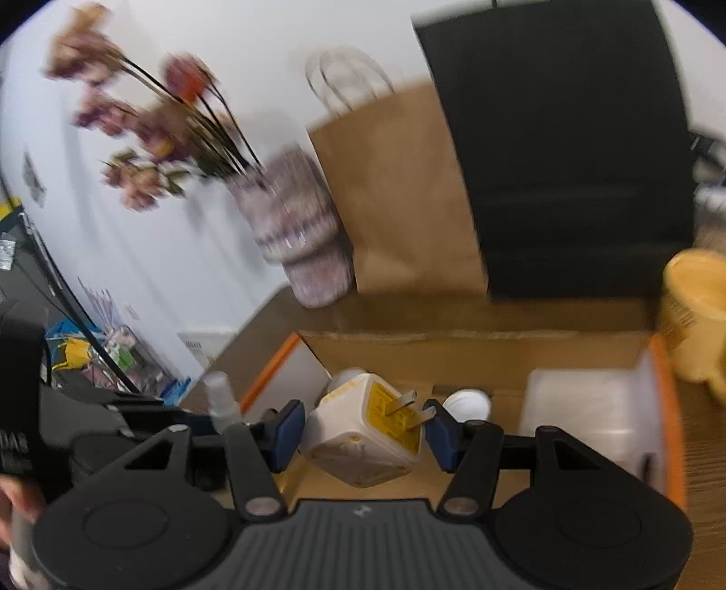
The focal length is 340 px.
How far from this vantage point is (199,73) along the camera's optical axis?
233 mm

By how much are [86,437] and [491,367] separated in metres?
0.29

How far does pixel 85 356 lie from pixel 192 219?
1661 millimetres

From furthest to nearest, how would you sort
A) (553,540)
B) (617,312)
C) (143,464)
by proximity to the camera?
(617,312), (143,464), (553,540)

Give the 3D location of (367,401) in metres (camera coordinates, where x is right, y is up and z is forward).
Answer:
(0.001, -0.026, 0.116)

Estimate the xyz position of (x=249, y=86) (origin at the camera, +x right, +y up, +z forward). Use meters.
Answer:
(-0.187, 0.390, 0.421)

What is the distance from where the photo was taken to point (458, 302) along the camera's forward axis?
0.41 meters

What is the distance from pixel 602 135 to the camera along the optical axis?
0.21 m

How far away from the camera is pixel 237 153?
420mm

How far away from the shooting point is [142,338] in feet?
4.90

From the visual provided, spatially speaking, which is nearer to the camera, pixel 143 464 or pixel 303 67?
pixel 143 464

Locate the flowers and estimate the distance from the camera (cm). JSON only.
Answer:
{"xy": [136, 118], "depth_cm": 28.4}

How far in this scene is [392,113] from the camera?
1.110 feet

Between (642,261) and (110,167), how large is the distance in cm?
80.3

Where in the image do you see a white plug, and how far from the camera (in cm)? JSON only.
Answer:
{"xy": [368, 431], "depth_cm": 10.8}

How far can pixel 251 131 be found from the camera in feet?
1.58

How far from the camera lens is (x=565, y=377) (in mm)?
217

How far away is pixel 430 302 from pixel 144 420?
35.3 cm
